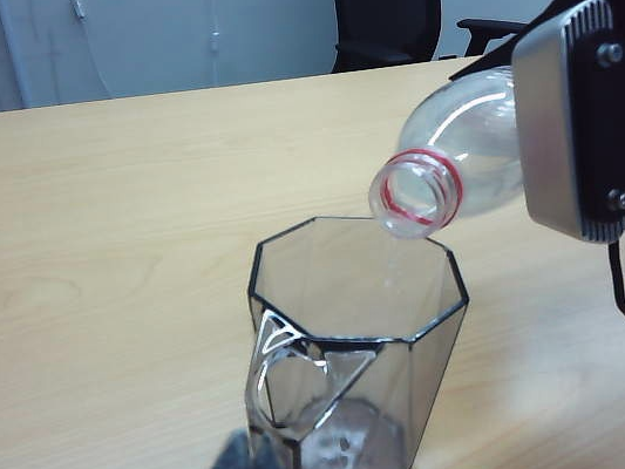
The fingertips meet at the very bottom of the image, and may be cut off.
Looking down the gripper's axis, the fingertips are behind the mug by 6 centimeters.
